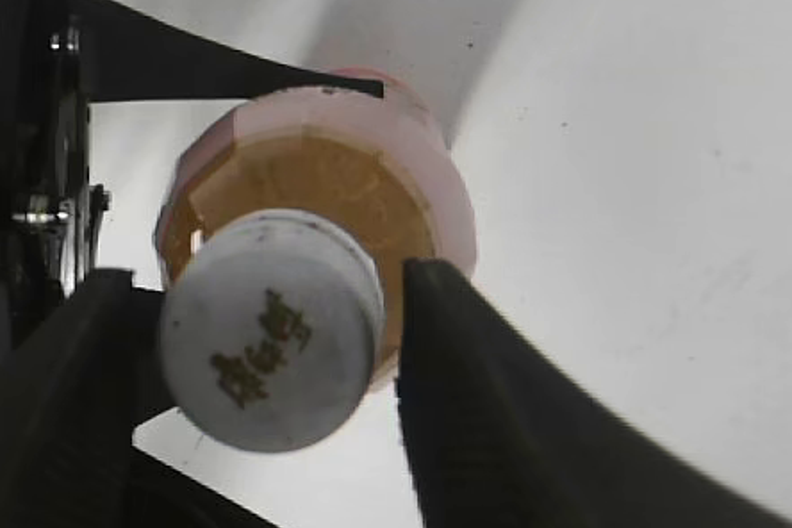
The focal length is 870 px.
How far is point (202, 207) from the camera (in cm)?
16.3
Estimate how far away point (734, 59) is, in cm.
30.8
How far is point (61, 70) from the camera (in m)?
0.205
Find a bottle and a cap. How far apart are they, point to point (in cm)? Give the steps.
Bottle: pixel (259, 272), depth ~ 11.5 cm
Cap: pixel (270, 330), depth ~ 11.7 cm
Offset across the image ~ 0.8 cm
Depth offset = 11.7 - 11.5 = 0.2 cm
Distance = sqrt(offset across the image**2 + depth offset**2) = sqrt(0.8**2 + 0.2**2) = 0.8 cm
